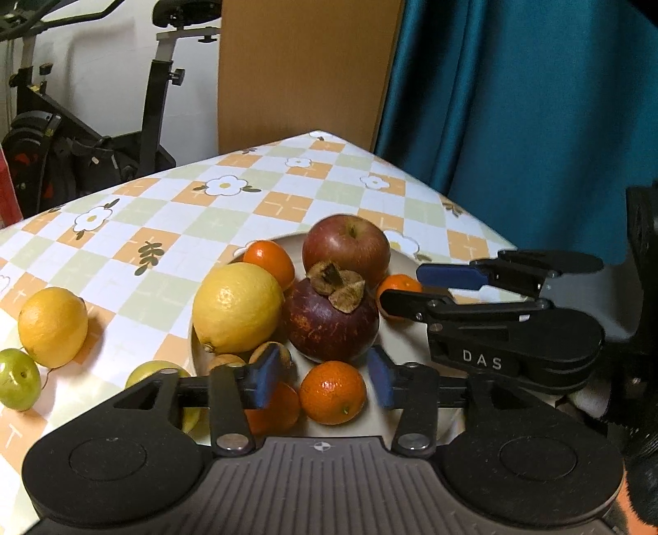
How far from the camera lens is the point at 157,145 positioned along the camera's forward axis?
80.7cm

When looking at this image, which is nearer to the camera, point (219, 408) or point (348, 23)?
point (219, 408)

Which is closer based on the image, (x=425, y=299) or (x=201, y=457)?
(x=201, y=457)

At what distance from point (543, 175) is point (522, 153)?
0.140 ft

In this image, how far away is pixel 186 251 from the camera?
0.896 feet

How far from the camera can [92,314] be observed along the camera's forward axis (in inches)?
8.10

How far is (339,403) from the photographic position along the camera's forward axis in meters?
0.15

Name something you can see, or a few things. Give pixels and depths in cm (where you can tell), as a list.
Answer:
- red apple (346, 245): 21.3 cm
- dark mangosteen (329, 321): 16.9 cm
- white plate (397, 340): 22.4 cm
- big lemon (237, 307): 17.3 cm
- yellow-green fruit (155, 367)
- green fruit (19, 379)

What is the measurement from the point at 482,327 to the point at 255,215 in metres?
0.26

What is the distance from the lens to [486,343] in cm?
12.1

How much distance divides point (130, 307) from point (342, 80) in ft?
1.67

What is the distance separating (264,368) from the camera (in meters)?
0.11

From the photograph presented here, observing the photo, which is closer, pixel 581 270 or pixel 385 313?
pixel 581 270

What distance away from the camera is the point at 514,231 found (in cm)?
38.2

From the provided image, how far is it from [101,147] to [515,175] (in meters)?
0.91

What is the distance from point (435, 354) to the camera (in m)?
0.15

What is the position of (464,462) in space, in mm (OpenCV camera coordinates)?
(29, 38, 50)

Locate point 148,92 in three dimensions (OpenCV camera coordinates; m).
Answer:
(-0.510, -0.540, 0.667)
